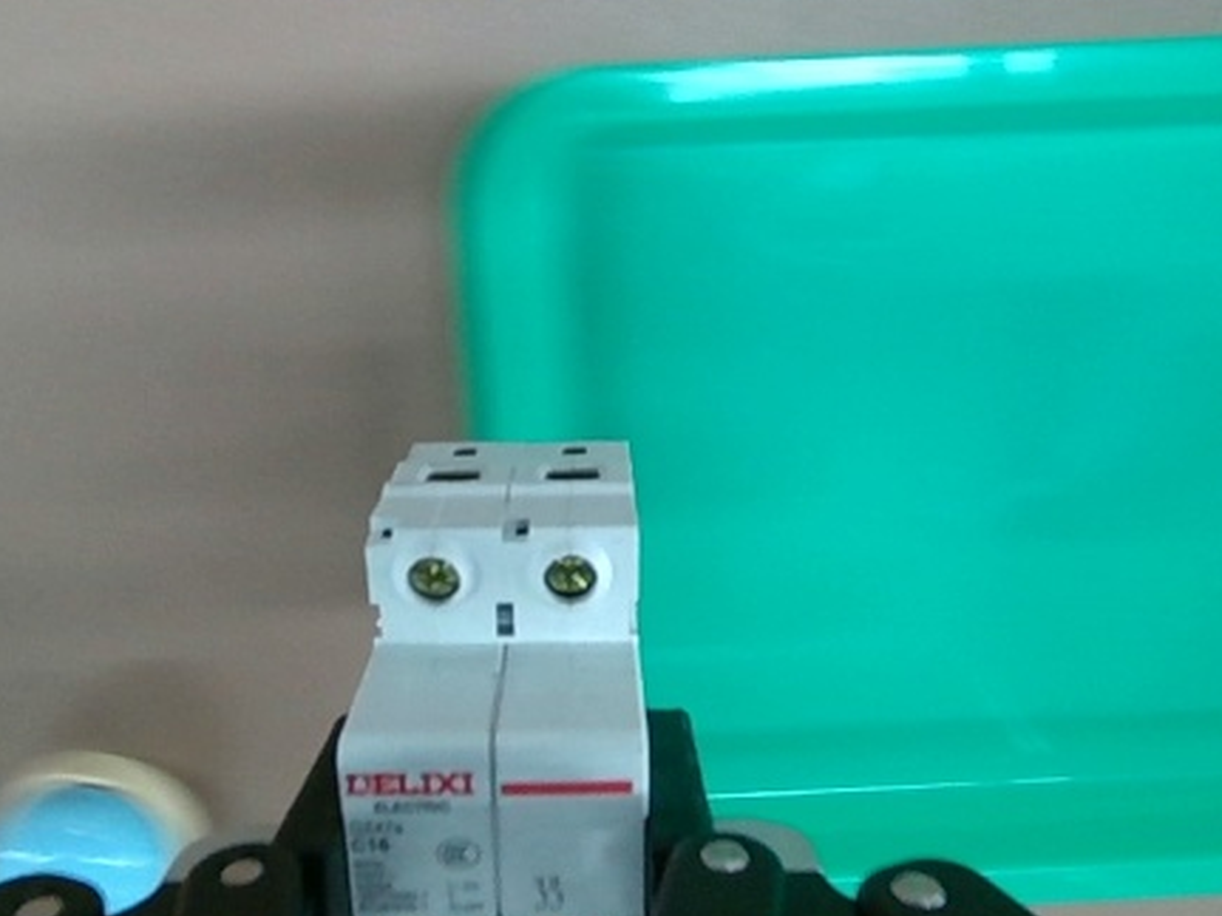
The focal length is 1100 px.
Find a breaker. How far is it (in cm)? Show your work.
Location: (491, 755)
Endpoints: (338, 744), (645, 744)
Apparent size = 645 − 338 = 307 px
Real size ≈ 3.6 cm
Distance = focal length × real size / apparent size = 1100 × 3.6 / 307 = 12.9 cm
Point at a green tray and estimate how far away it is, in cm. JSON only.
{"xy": [1039, 378], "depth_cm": 32.9}
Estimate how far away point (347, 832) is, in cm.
13.0
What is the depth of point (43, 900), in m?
0.108
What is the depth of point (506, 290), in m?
0.292
